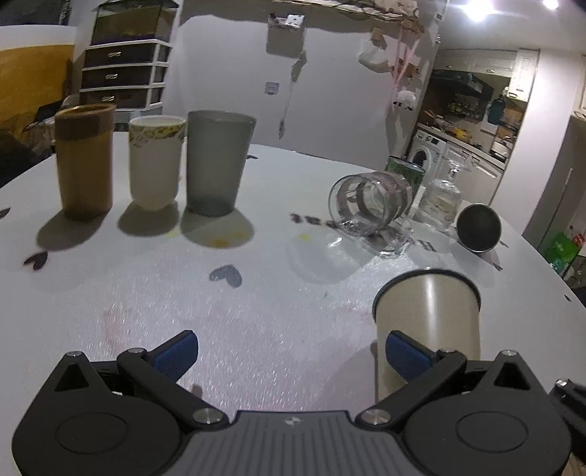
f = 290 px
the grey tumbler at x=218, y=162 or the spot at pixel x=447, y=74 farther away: the spot at pixel x=447, y=74
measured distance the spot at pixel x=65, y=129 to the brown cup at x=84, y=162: 42 mm
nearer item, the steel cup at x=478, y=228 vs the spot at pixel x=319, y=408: the spot at pixel x=319, y=408
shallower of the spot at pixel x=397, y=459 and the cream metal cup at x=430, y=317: the spot at pixel x=397, y=459
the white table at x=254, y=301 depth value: 211 mm
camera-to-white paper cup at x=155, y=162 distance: 259 mm
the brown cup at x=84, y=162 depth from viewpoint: 219 mm
